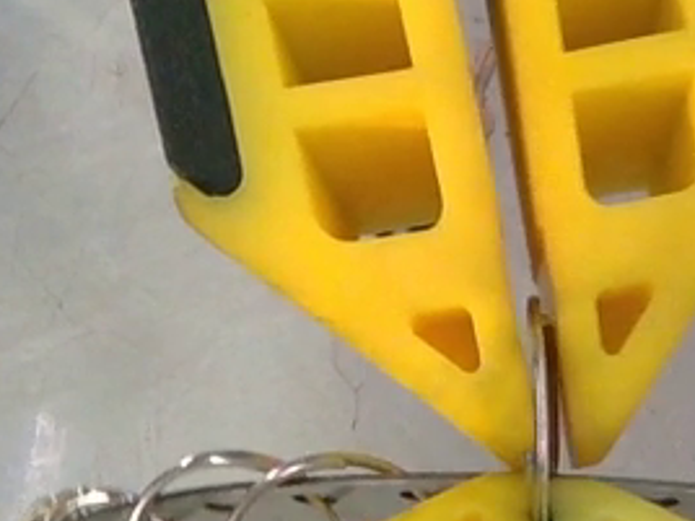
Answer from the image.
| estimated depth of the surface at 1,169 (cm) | 35.9 |
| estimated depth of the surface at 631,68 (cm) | 8.1 |
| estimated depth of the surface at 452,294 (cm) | 8.5 |
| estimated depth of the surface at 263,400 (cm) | 30.5 |
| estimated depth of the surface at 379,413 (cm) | 29.8 |
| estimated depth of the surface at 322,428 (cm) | 29.8 |
